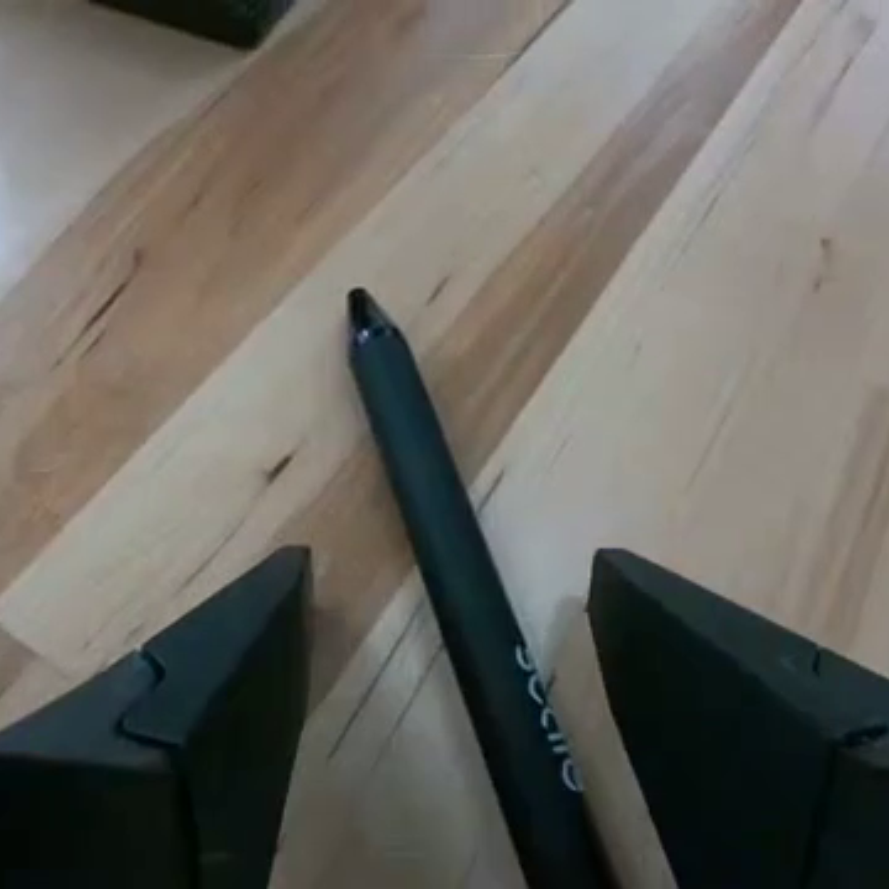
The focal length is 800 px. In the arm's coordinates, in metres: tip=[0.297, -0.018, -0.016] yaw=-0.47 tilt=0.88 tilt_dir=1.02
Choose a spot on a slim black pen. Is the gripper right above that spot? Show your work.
Slim black pen: at (448, 529)
Where the gripper would land: (464, 590)
Error right in the picture ≈ -0.002 m
Error up in the picture ≈ 0.008 m
Picture right, in the arm's axes = (cos(yaw), sin(yaw)) = (cos(-0.47), sin(-0.47)) = (0.892, -0.453)
Picture up, in the arm's axes = (-sin(yaw), cos(yaw)) = (0.453, 0.892)
Move = error right · picture right + error up · picture up = -0.002 · (0.892, -0.453) + 0.008 · (0.453, 0.892) = (0.002, 0.008) m
New position = tip + move = (0.297, -0.018) + (0.002, 0.008) = (0.299, -0.010) m
Distance to move = √(0.002² + 0.008²) = 0.008 m
Lined up (within 0.02 m)? 0.008 < 0.02, so yes
